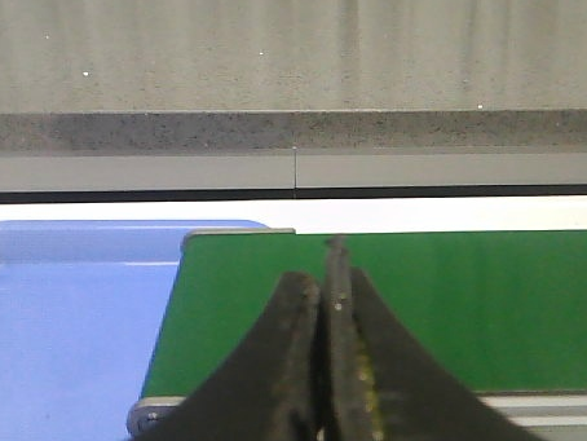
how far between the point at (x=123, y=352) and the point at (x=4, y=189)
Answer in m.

0.271 metres.

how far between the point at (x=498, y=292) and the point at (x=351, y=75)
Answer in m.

0.350 metres.

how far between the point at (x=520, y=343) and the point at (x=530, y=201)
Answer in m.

0.289 metres.

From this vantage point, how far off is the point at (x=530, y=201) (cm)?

60.9 centimetres.

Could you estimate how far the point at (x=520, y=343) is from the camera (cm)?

35.4 centimetres.

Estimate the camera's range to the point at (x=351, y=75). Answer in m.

0.672 metres.

